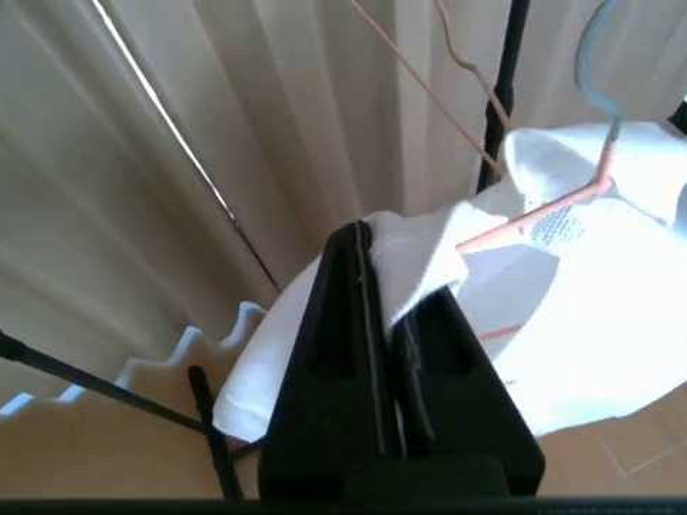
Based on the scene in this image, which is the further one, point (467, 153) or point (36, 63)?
point (467, 153)

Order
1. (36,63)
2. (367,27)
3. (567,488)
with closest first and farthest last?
(36,63)
(367,27)
(567,488)

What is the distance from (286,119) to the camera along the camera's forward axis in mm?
912

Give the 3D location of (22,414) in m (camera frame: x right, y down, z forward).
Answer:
(-0.994, 0.485, 1.405)

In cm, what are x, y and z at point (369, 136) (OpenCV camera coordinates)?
(5.7, -27.4, 105.5)

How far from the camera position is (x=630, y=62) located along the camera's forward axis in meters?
1.219

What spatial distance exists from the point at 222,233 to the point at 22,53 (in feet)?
1.766

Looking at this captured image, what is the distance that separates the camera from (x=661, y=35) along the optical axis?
118.6cm

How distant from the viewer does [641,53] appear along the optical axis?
3.975 feet

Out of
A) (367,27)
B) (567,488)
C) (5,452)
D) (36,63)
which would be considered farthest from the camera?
(5,452)

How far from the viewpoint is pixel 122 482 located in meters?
1.255

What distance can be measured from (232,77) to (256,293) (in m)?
0.706

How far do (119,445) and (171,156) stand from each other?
36.13 inches

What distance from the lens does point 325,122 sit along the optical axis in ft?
3.149

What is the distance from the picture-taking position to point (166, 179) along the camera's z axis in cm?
89.1

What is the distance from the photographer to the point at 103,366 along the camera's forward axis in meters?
1.284

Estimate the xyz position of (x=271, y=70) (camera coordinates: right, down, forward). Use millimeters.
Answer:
(-128, -326, 808)

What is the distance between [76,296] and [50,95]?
50.5 cm

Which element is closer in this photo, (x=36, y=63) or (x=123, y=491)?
(x=36, y=63)

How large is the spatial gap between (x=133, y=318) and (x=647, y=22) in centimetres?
146.1

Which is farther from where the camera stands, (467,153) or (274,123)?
(467,153)

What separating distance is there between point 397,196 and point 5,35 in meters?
0.906

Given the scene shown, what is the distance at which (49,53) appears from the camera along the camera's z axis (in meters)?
0.625
